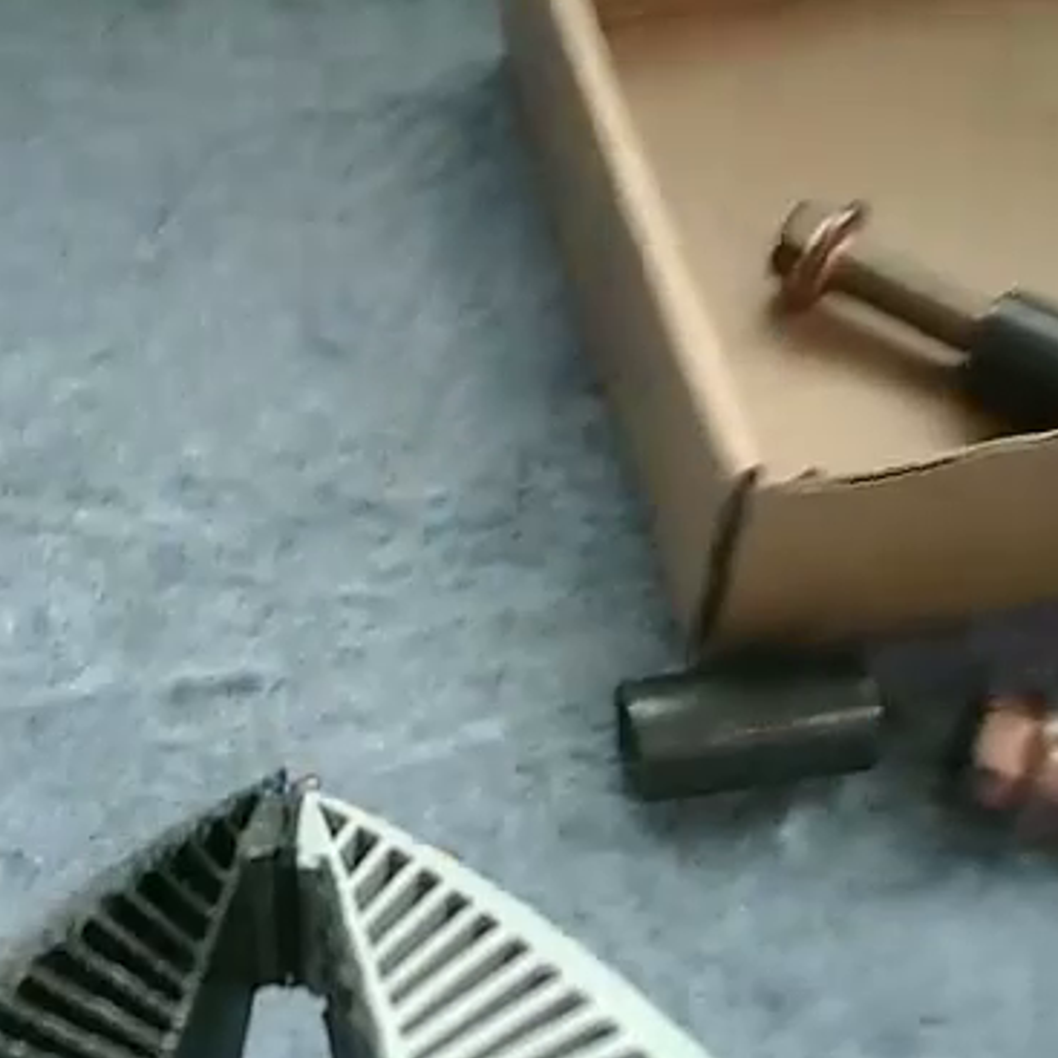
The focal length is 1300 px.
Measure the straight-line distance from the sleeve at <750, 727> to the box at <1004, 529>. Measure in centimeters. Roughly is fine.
Around 4 cm
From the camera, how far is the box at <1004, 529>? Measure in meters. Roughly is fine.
Around 0.18 m
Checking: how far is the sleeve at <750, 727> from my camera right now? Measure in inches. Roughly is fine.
Around 7 in
